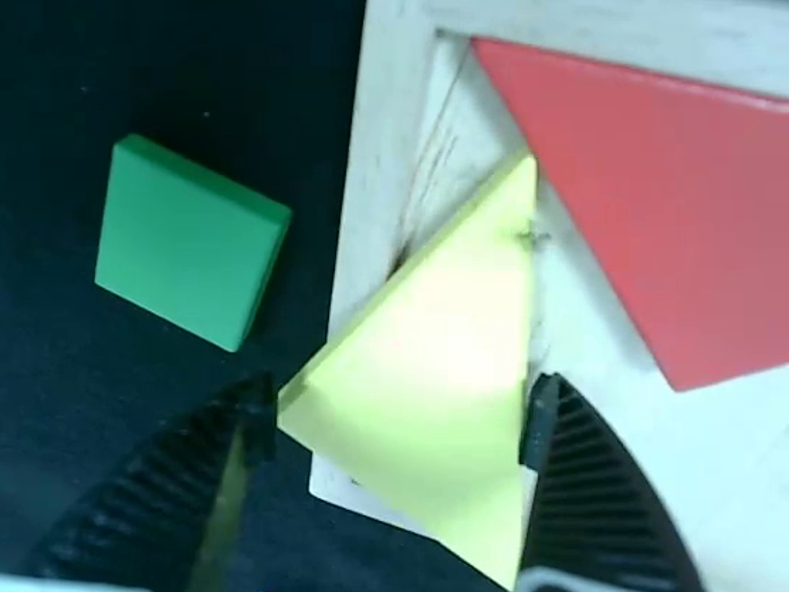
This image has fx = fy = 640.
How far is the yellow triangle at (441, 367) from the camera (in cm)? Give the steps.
True size ≈ 4.4 cm
Edge pixels: (310, 362), (525, 371)
Size in pixels = √((525 - 310)² + (371 - 362)²) = 215 px
Depth = focal length · true size / size in pixels = 640 · 4.4 / 215 = 13.1 cm
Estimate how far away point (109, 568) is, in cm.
8.4
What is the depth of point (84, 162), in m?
0.136
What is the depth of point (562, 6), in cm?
8.9
